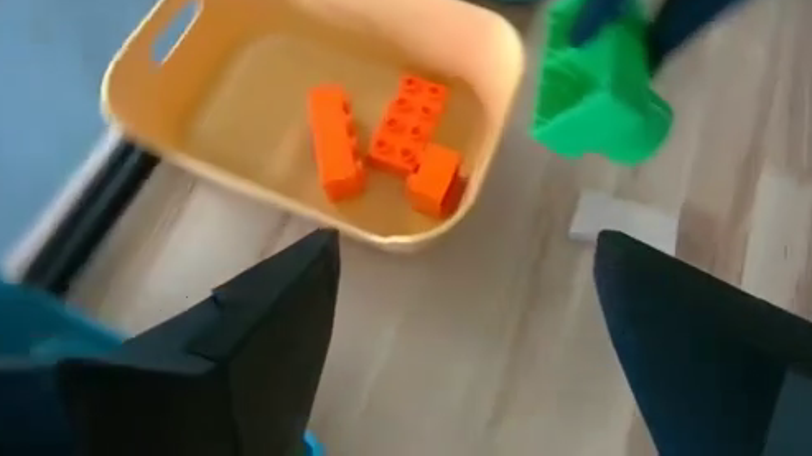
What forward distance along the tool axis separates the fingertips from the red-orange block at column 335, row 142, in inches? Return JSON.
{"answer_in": 8.1}
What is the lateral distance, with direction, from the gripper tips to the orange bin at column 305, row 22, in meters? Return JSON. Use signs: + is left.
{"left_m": 0.096}
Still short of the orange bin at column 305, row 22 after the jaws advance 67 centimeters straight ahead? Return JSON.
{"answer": false}
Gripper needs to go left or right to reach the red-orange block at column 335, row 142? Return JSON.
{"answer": "left"}
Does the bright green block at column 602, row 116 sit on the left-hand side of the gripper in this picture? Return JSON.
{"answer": false}
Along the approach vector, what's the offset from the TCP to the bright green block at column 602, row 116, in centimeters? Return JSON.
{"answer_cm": 8.4}
